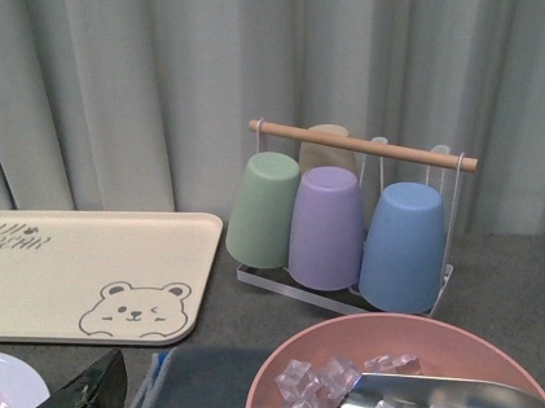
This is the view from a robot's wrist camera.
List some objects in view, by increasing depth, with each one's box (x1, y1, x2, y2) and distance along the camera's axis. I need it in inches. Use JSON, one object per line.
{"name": "clear plastic ice cube", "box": [274, 360, 320, 403], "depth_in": 14.7}
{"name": "clear plastic ice cube", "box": [320, 356, 360, 399], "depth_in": 15.1}
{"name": "blue cup", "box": [359, 183, 445, 313], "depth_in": 18.0}
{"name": "purple cup", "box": [289, 166, 364, 291], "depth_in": 19.4}
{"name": "green cup", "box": [225, 152, 300, 268], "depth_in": 20.9}
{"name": "cup drying rack", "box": [237, 118, 478, 317], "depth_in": 22.1}
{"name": "beige cup", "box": [299, 124, 359, 176], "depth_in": 23.0}

